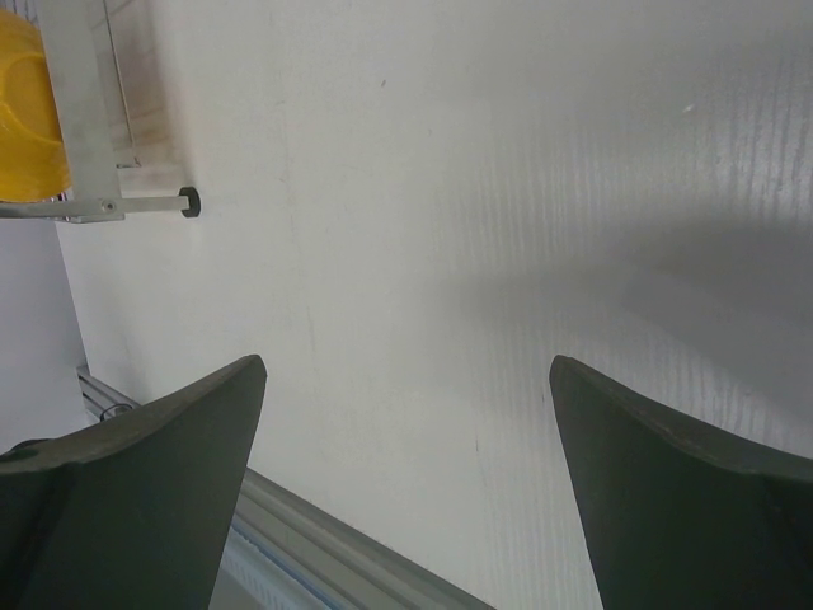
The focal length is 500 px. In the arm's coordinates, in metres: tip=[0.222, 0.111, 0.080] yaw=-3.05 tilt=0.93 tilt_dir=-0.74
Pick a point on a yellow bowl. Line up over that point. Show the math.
Yellow bowl: at (34, 174)
Spot straight below the gripper: (525, 322)
Offset right in the picture ≈ -0.323 m
Offset up in the picture ≈ 0.063 m
Picture right, in the arm's axes = (cos(yaw), sin(yaw)) = (cos(-3.05), sin(-3.05)) = (-0.996, -0.091)
Picture up, in the arm's axes = (-sin(yaw), cos(yaw)) = (0.091, -0.996)
Move = offset right * picture right + offset up * picture up = -0.323 * (-0.996, -0.091) + 0.063 * (0.091, -0.996) = (0.327, -0.033) m
Target = tip + move = (0.222, 0.111) + (0.327, -0.033) = (0.549, 0.078) m
Length of the move = sqrt(0.327^2 + (-0.033)^2) = 0.329 m
Already lined up (within 0.02 m)? 0.329 >= 0.02, so no
